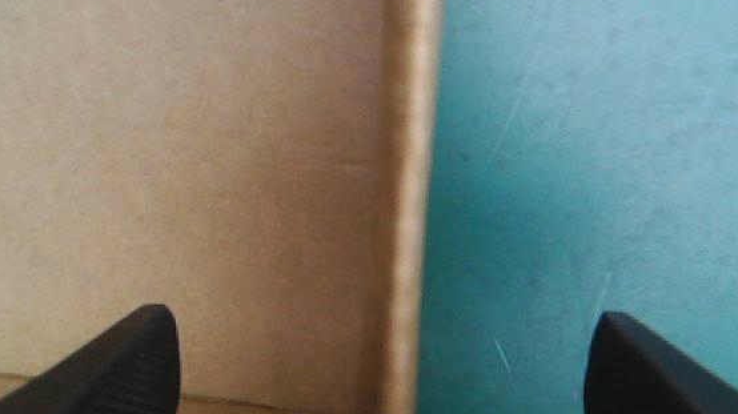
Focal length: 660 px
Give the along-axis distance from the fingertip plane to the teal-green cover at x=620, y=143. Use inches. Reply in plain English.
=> Estimated 2.1 in.
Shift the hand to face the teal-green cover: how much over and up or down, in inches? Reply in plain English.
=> 2.3 in right and 1.0 in up, then it's aligned.
